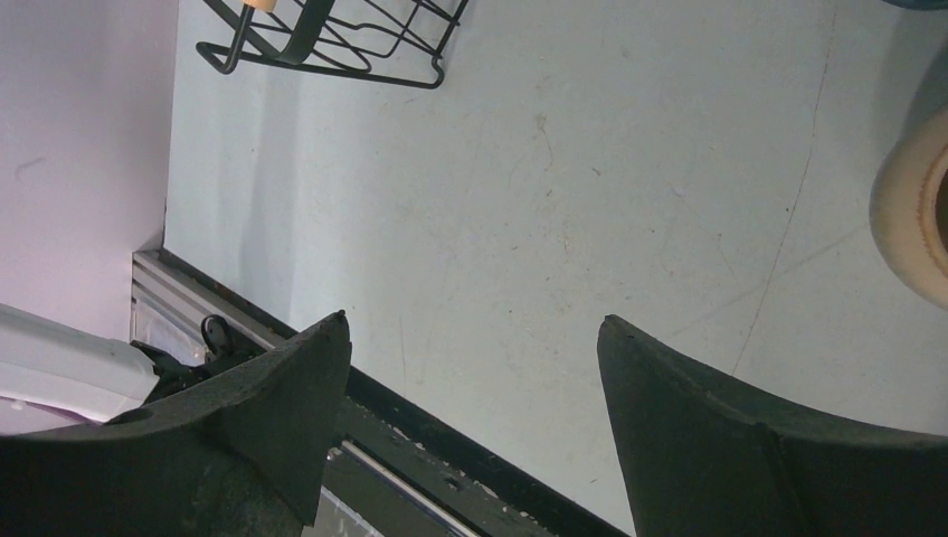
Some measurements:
Q: Is the fingertip distance to the dish rack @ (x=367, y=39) shorter than 6 inches?
A: no
